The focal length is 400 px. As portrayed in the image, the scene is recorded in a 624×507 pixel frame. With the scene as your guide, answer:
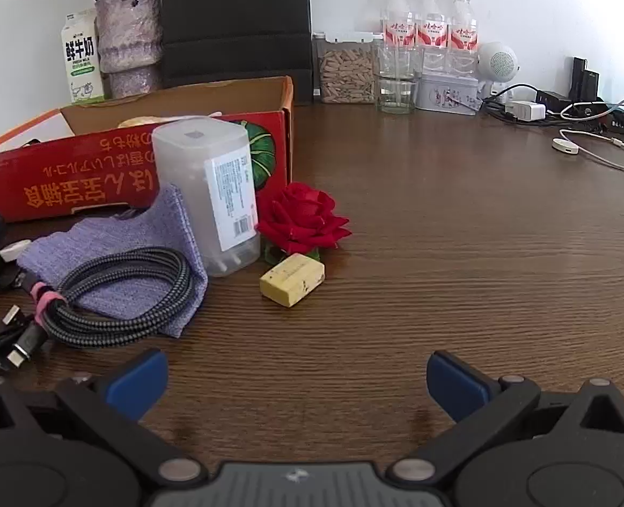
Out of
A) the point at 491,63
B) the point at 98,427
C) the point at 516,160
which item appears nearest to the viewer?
the point at 98,427

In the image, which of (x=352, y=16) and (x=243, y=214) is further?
(x=352, y=16)

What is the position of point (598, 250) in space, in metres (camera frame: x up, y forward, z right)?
(0.003, 0.258, 0.228)

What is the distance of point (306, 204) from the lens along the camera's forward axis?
24.5cm

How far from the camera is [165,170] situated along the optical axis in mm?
220

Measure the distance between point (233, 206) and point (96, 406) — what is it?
0.528ft

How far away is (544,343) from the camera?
0.183m

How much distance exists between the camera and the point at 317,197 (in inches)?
9.97

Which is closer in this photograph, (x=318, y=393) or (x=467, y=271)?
(x=318, y=393)

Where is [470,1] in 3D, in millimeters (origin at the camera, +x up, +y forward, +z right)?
(490, 620, 313)

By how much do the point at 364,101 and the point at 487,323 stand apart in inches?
21.31

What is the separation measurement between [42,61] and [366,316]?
37.04 inches

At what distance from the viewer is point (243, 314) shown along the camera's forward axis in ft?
0.690

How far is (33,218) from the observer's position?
1.002 feet

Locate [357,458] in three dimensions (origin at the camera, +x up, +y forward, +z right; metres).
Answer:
(-0.080, 0.141, 0.018)

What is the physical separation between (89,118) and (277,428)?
506 millimetres

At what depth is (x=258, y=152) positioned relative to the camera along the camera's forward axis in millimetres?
289

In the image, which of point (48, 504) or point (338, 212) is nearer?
point (48, 504)

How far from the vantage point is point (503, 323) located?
199mm

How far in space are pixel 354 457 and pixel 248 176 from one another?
0.507 ft

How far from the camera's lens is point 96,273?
229mm

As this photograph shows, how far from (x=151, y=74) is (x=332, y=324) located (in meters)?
0.652

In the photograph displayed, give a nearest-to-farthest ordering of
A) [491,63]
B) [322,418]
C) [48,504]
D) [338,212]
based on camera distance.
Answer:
[48,504]
[322,418]
[338,212]
[491,63]
